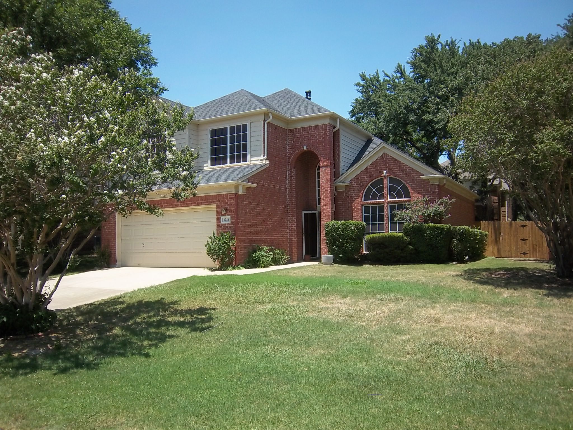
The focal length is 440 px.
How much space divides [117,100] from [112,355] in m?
4.69

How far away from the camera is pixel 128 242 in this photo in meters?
19.4

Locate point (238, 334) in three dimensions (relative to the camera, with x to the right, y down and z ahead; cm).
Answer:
(-81, 201, 748)

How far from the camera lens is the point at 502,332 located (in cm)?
693

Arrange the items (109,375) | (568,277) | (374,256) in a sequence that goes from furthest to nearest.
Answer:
(374,256) → (568,277) → (109,375)

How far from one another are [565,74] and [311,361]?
9547mm

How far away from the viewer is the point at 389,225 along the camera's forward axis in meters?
18.5

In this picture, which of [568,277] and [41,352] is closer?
[41,352]

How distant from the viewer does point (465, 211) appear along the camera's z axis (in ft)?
70.3

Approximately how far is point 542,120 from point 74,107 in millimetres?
10611

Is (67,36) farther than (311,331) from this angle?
Yes

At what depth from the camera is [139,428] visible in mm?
4371

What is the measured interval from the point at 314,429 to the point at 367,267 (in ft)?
40.0

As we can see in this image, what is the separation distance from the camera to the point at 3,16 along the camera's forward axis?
509 inches

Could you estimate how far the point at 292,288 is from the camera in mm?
10992

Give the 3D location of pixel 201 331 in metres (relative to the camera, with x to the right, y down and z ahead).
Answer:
(-1.49, 2.05, 7.81)

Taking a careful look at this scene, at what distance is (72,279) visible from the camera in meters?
15.6

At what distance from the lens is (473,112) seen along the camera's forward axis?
1199cm

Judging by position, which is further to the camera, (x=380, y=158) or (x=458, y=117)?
(x=380, y=158)

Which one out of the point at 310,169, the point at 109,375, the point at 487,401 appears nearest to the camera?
the point at 487,401

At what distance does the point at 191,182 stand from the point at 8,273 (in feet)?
12.8

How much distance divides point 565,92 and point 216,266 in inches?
484

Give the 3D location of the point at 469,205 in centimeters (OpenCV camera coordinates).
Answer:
(933, -46, 2256)
